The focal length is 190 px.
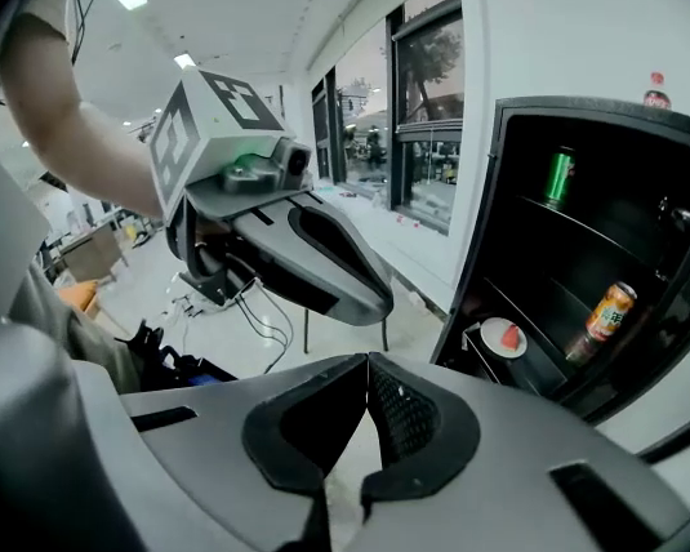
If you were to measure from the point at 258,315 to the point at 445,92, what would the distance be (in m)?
1.924

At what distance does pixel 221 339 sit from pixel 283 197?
134.6 centimetres

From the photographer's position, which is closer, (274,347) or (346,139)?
(274,347)

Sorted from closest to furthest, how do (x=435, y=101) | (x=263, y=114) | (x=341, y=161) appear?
(x=263, y=114) < (x=435, y=101) < (x=341, y=161)

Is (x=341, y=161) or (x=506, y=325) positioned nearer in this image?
(x=506, y=325)

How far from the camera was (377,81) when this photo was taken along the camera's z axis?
1.308 metres

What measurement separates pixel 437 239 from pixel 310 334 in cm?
101.5

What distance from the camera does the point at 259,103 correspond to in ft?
0.324

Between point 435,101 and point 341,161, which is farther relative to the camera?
point 341,161

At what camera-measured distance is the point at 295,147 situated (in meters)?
0.104

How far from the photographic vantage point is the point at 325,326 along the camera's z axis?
1.161 meters

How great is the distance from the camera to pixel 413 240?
1.237 m

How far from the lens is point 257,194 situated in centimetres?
9.9

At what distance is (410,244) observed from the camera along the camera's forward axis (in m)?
1.237

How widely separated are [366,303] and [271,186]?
3.41 inches

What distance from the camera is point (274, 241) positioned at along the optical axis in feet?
0.303

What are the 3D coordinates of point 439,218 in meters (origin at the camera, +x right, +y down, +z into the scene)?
(0.710, -0.432, 1.324)

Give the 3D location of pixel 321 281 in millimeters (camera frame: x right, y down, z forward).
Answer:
(-11, 3, 96)

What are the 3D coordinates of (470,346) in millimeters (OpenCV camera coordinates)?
(370, 220, 503)

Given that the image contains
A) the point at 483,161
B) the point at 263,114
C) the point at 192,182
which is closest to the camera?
the point at 192,182

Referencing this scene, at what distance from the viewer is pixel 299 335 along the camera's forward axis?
112.5 centimetres

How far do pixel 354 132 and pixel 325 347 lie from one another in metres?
2.465

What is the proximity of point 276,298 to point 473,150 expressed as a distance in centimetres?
146.2
